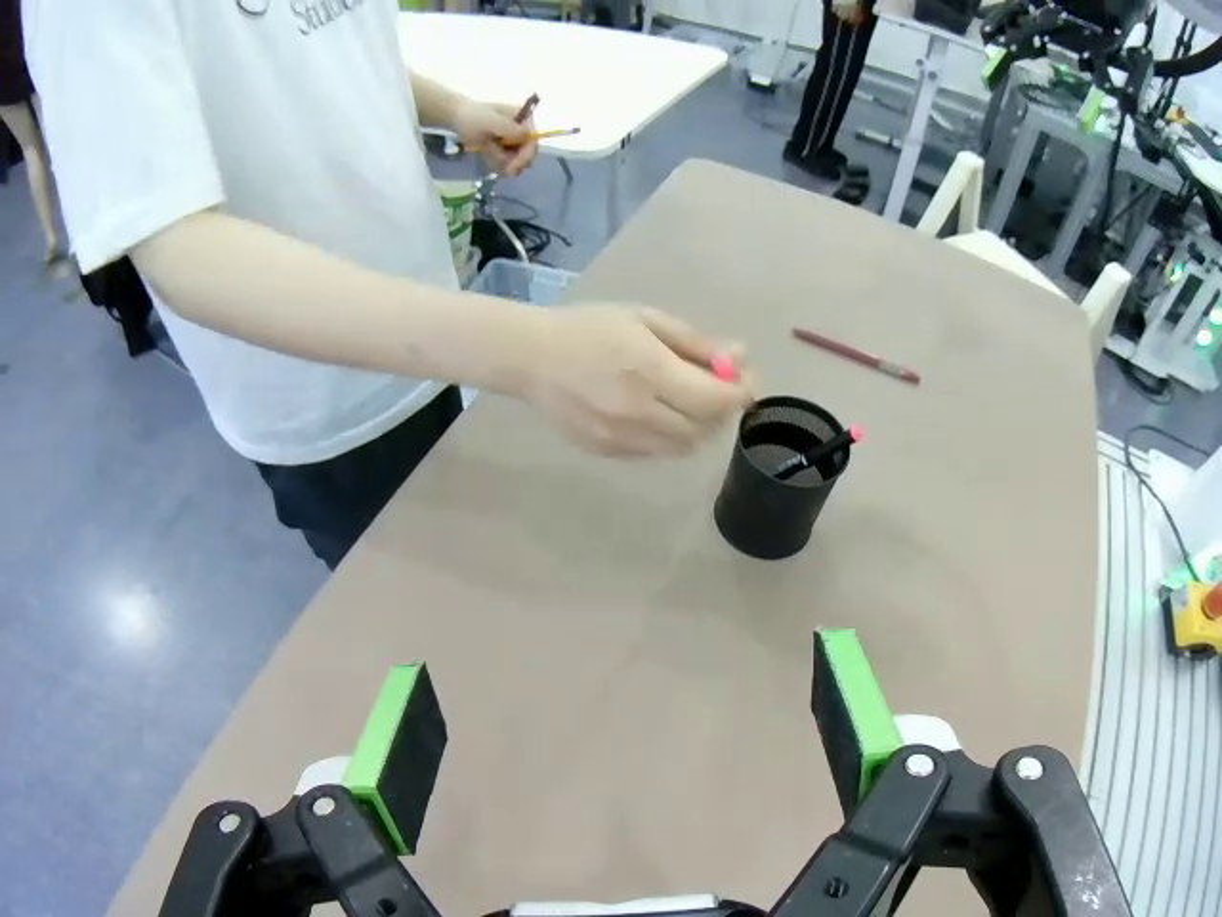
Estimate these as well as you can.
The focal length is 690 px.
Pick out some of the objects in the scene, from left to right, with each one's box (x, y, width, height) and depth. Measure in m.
1. white table: [399, 13, 328, 220]; 1.081 m
2. clear plastic bin: [470, 258, 105, 48]; 1.959 m
3. black mesh pen holder: [714, 397, 136, 163]; 0.498 m
4. red pen: [792, 329, 130, 57]; 0.671 m
5. white chair: [916, 151, 216, 208]; 1.145 m

